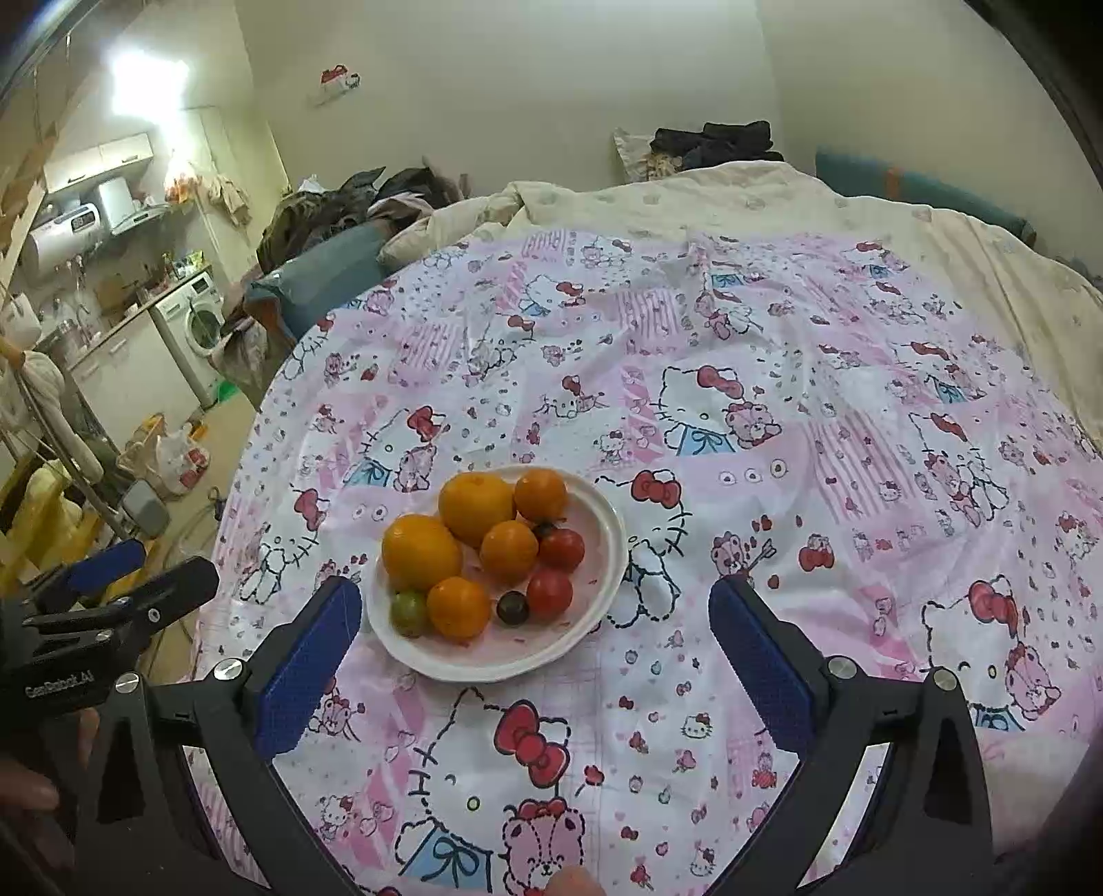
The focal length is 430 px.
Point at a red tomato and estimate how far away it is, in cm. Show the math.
Pixel: (549, 592)
Opposite edges: (549, 568), (549, 620)
Size in pixels = 620 - 568 = 52 px
Real size ~ 3.5 cm
Distance from the camera = focal length * real size / size in pixels = 430 * 3.5 / 52 = 28.9 cm
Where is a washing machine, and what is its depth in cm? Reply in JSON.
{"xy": [189, 318], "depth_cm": 190.0}
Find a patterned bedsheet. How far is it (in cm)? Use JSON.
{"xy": [794, 418], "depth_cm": 32.1}
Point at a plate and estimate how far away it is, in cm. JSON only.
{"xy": [500, 655], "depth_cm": 25.8}
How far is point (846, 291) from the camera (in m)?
0.482
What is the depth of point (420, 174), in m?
1.136
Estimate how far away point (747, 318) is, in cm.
46.4
